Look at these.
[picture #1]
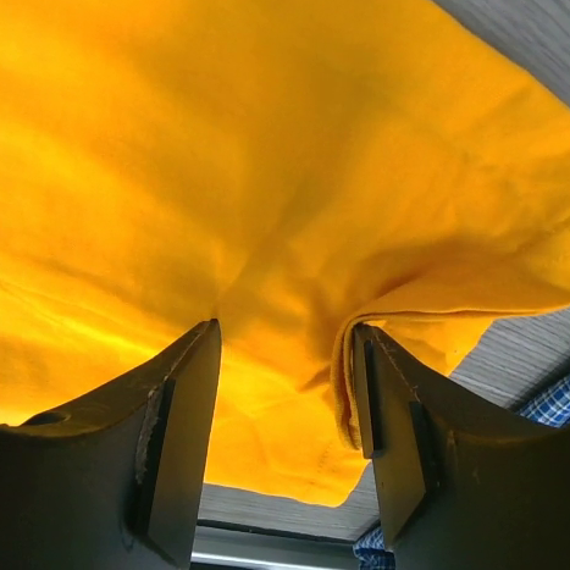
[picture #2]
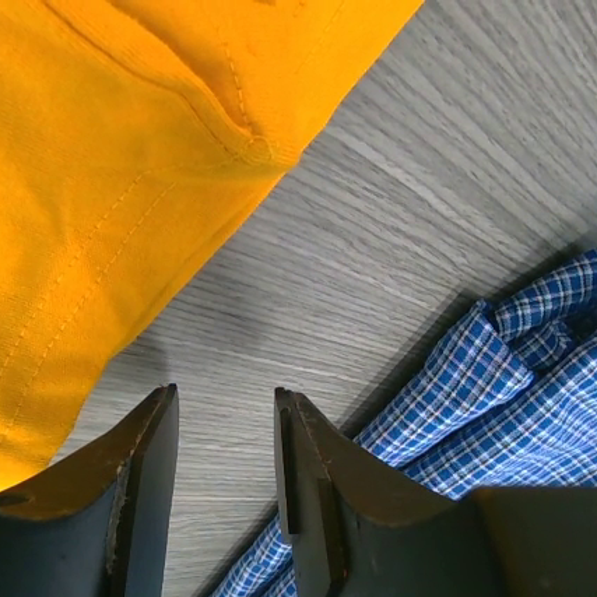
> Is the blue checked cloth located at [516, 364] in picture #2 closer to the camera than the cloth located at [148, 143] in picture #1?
no
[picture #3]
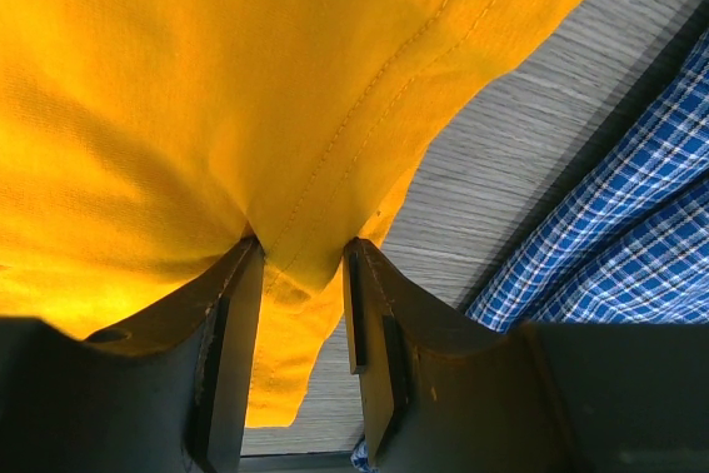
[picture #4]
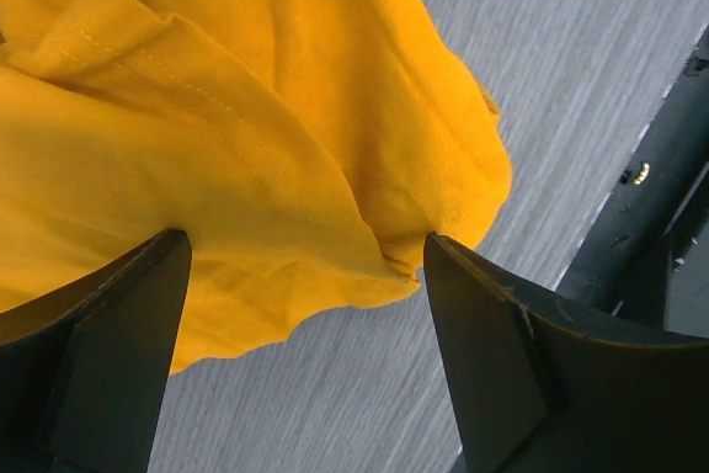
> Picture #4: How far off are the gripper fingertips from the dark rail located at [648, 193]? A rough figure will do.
6 inches
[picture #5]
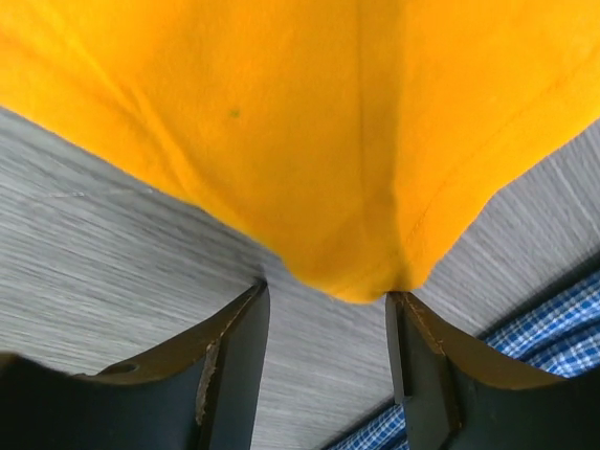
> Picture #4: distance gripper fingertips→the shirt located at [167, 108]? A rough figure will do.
2 inches
